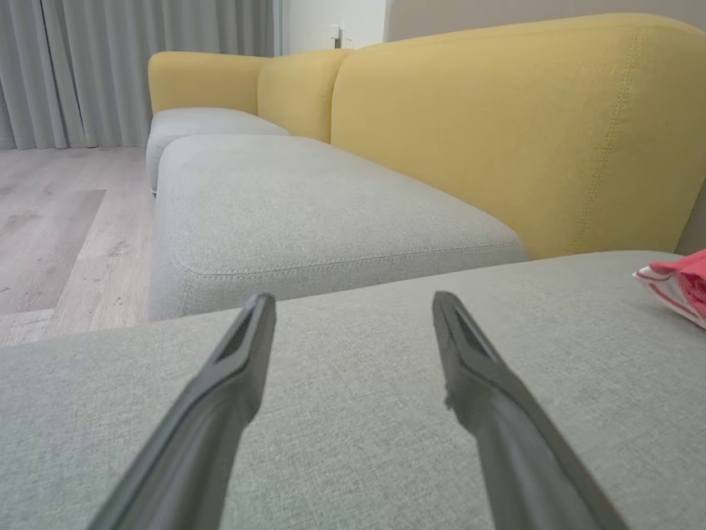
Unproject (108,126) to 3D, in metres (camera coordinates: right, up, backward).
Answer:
(-1.778, 1.013, -2.888)

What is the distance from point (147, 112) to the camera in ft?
9.714

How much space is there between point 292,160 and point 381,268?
0.468 metres

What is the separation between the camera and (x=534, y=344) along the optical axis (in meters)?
0.263

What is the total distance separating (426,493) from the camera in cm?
15.9

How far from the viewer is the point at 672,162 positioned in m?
0.617

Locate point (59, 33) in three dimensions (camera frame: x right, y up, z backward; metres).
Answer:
(-1.938, 1.533, -2.578)

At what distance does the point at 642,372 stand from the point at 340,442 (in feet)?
0.639

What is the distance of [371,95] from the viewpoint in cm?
120.3

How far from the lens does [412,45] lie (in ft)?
3.479

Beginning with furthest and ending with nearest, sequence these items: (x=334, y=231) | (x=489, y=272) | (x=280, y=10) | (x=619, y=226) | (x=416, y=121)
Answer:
(x=280, y=10) → (x=416, y=121) → (x=619, y=226) → (x=334, y=231) → (x=489, y=272)

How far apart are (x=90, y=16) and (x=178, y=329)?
10.939 feet

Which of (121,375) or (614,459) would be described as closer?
(614,459)

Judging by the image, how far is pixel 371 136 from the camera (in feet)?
3.968

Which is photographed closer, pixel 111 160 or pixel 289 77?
pixel 289 77

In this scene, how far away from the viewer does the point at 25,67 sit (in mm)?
2559

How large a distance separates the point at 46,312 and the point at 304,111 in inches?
46.01

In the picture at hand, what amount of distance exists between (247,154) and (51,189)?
4.836 ft

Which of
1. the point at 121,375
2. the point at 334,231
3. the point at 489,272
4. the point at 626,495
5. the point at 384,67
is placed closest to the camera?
the point at 626,495

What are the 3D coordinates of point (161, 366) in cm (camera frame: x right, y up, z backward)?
(-10.9, -5.8, -22.6)

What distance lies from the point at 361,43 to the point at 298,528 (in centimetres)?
201.5

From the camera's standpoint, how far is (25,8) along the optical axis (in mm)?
2458

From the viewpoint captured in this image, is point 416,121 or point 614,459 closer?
point 614,459
